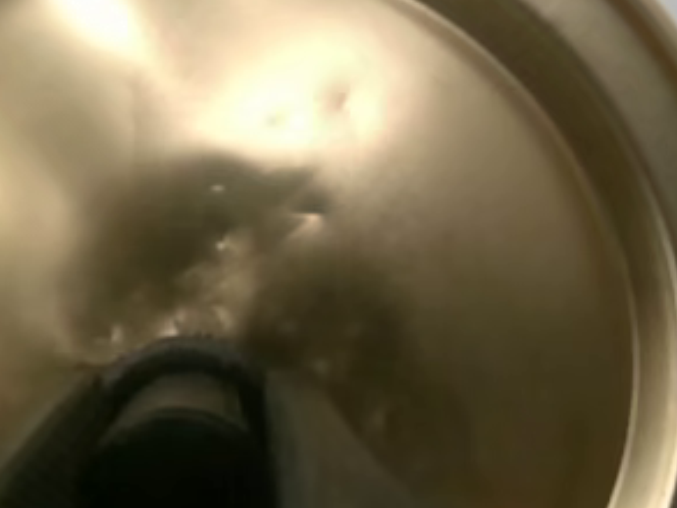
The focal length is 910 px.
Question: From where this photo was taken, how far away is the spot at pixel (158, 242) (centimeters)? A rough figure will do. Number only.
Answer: 15

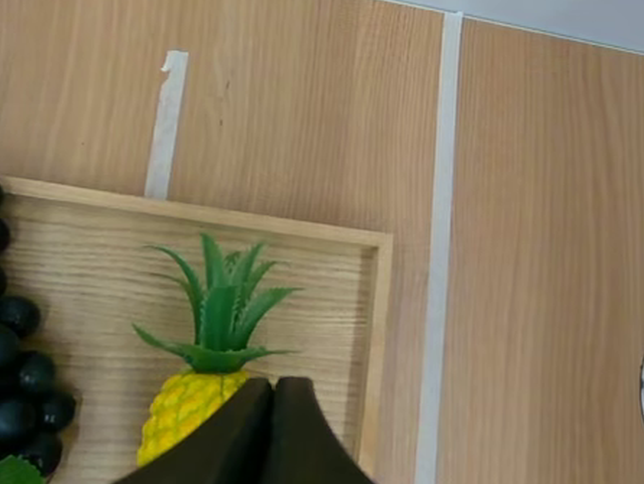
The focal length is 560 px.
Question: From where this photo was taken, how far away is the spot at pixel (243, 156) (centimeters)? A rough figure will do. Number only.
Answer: 32

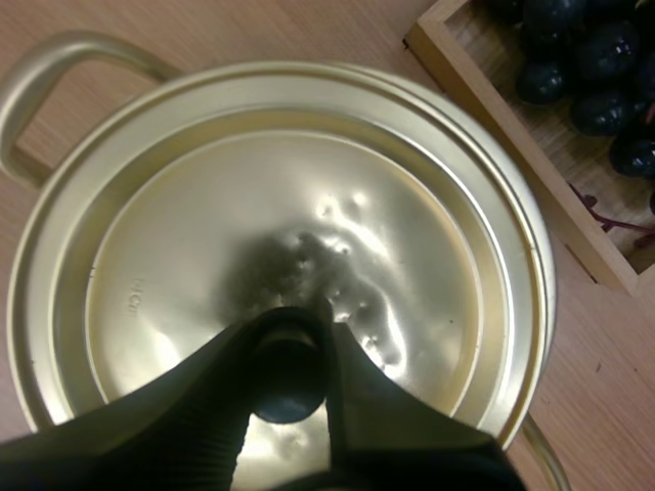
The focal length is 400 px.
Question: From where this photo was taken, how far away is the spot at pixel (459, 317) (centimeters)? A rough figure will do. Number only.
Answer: 14

